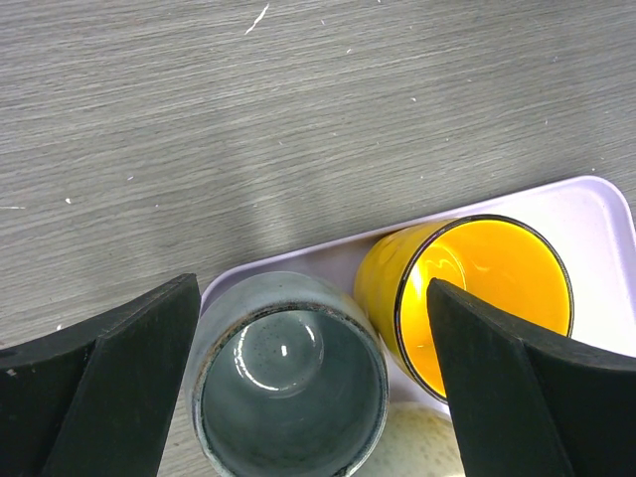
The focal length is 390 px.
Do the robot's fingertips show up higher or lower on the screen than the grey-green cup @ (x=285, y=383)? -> Higher
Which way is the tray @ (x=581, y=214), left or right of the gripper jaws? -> Right
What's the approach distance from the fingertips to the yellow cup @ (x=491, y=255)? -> 0.047 meters
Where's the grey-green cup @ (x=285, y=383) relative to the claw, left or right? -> Left
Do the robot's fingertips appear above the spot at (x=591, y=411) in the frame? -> Yes
